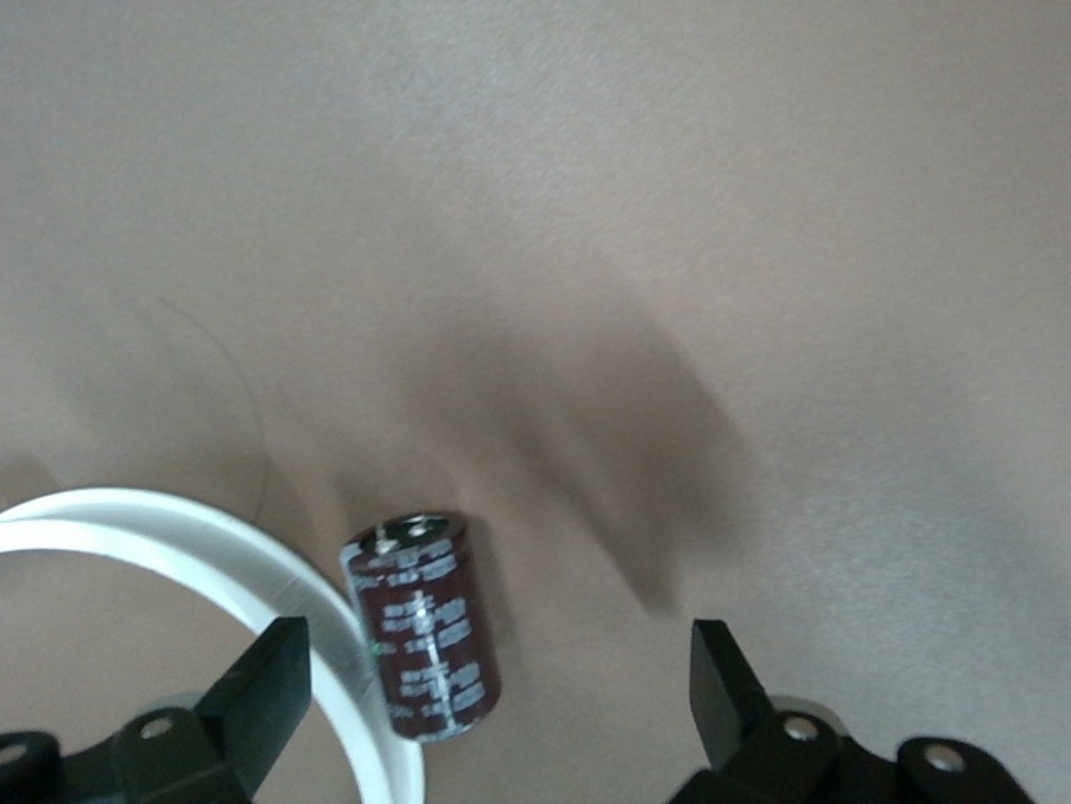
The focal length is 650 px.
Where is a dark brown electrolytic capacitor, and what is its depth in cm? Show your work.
Location: (420, 625)
Edge pixels: (399, 516), (446, 739)
Apparent size = √((446 - 399)² + (739 - 516)²) = 228 px
Actual size ≈ 5.3 cm
Distance = focal length × actual size / apparent size = 650 × 5.3 / 228 = 15.1 cm
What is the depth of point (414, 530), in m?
0.16
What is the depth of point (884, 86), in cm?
13.4
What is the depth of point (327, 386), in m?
0.16
